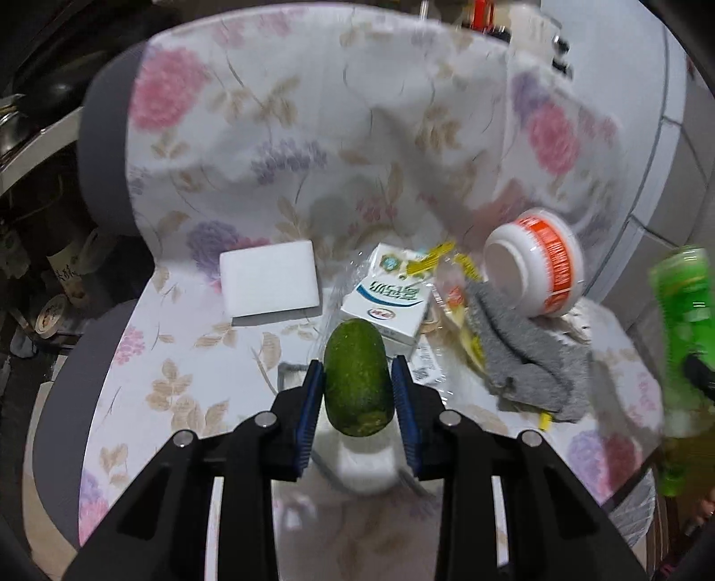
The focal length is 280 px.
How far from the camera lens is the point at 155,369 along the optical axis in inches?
8.87

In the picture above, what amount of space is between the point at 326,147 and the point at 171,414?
29.3 centimetres

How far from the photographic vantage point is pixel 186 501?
0.140 ft

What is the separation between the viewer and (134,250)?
29.2 centimetres

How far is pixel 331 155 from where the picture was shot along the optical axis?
24.5 centimetres

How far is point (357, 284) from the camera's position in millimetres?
257

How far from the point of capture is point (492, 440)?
0.203 feet

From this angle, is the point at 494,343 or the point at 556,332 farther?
the point at 556,332

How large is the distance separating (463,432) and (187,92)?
0.354 metres

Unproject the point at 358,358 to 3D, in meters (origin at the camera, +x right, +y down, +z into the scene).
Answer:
(0.000, 0.024, 0.118)

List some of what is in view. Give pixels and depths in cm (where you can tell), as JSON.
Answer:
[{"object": "green fruit", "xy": [356, 380], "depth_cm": 10.7}, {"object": "grey chair", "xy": [96, 148]}]

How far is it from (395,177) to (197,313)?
0.903ft

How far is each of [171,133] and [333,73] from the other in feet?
0.595

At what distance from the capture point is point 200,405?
0.208 metres

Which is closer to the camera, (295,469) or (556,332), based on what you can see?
(295,469)

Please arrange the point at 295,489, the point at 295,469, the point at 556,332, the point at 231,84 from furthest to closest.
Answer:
the point at 556,332, the point at 231,84, the point at 295,489, the point at 295,469

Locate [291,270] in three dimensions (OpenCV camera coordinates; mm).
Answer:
(-67, -32, 275)

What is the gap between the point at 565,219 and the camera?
0.328m
